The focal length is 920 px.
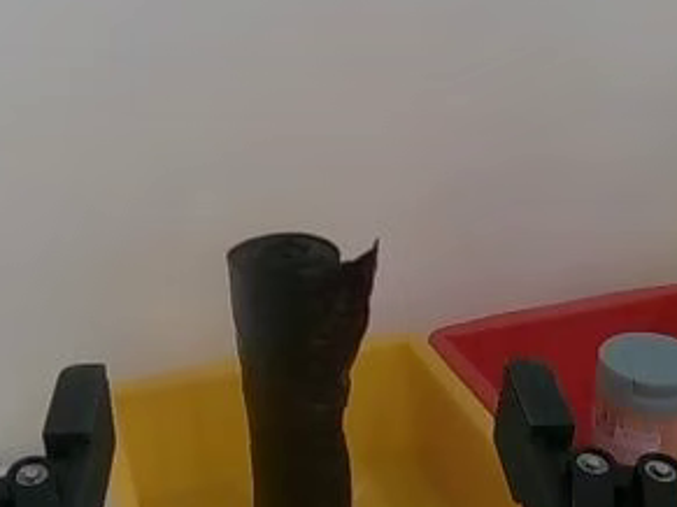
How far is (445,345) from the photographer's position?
19.71 inches

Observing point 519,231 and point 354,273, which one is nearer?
point 354,273

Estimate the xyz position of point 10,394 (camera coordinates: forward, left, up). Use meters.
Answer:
(0.523, 0.191, -0.082)

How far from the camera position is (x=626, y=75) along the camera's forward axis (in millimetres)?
570

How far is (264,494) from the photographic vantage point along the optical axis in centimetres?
42.0

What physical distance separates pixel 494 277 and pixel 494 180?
0.07 meters

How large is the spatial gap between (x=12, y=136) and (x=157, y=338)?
14.3 centimetres

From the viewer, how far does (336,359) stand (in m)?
0.39

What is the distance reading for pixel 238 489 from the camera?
0.50 metres

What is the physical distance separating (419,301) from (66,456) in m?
0.44

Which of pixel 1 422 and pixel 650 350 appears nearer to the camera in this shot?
pixel 650 350

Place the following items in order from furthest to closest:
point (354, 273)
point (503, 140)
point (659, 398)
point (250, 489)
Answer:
point (503, 140) > point (250, 489) > point (659, 398) > point (354, 273)

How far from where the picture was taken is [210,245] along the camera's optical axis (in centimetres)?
52.8

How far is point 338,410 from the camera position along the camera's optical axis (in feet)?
1.32

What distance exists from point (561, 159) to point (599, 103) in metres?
0.04

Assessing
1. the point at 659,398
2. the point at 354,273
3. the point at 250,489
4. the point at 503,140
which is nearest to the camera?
the point at 354,273

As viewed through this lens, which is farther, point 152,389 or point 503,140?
point 503,140

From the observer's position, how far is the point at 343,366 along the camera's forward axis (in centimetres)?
39.3

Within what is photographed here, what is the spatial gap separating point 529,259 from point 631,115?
10.8 centimetres

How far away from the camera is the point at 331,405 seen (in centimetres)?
39.8

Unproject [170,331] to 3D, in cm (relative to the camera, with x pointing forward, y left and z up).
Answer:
(53.9, 9.9, -4.6)

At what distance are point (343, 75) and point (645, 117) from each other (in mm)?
202

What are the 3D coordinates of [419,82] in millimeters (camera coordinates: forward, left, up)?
(530, -46, 96)
